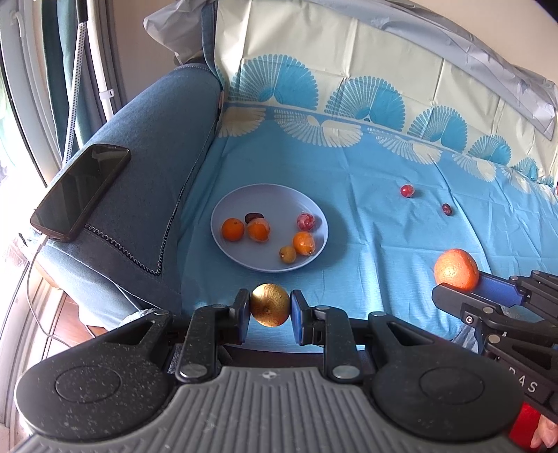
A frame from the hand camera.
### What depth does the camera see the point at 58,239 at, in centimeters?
21.1 centimeters

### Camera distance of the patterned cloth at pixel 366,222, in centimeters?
49.4 centimeters

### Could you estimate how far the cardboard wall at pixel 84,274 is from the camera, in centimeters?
can't see any cardboard wall

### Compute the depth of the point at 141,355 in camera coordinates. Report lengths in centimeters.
6.3 centimeters

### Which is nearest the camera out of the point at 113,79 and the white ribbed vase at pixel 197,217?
not in frame

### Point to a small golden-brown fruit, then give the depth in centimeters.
270,303, 13.3 centimeters

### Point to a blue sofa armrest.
146,146

